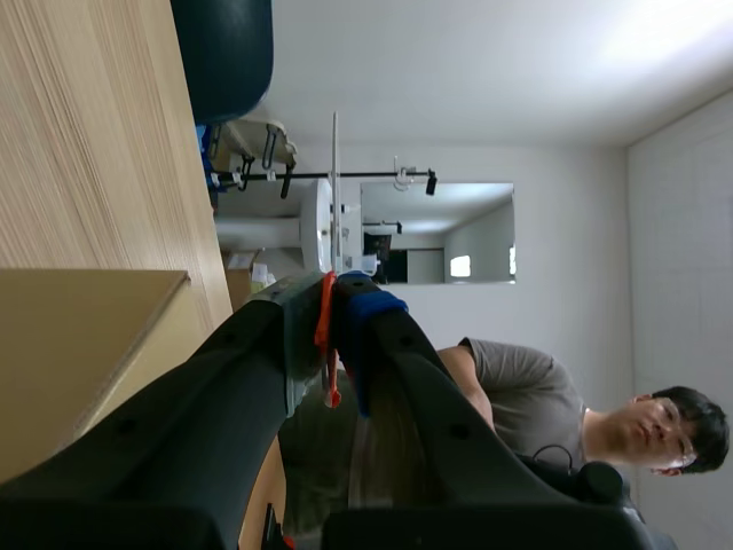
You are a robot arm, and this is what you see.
Could you work out the distance between the spot at [509, 29] and the spot at [212, 108]?
(1) 0.7 meters
(2) 2.3 meters
(3) 1.3 meters
(3) 1.3 meters

I'd like the distance from the camera to the spot at [116, 162].
(1) 0.2 meters
(2) 0.3 meters
(2) 0.3 meters

does the spot at [509, 29] sit further than 2.7 meters away from the lens
(1) No
(2) Yes
(1) No

How far is it from the spot at [632, 287] over to the spot at [687, 154]?
(1) 0.7 meters
(2) 0.5 meters
(3) 0.3 meters
(1) 0.7 meters

How far does the camera sit from the spot at [212, 108]?
(1) 1.1 meters
(2) 0.5 meters
(3) 0.7 meters
(2) 0.5 meters

How far away from the viewer does the spot at [687, 154] sit?
(1) 3.6 meters
(2) 1.1 meters
(3) 6.4 meters
(4) 2.0 meters
(4) 2.0 meters

Pick the nearer of the spot at [293, 77] and the spot at [435, 270].
(1) the spot at [293, 77]
(2) the spot at [435, 270]
(1) the spot at [293, 77]

I'd like the distance from the camera to the spot at [632, 287].
(1) 9.3 meters
(2) 4.7 meters
(3) 2.4 meters
(4) 1.2 meters
(3) 2.4 meters

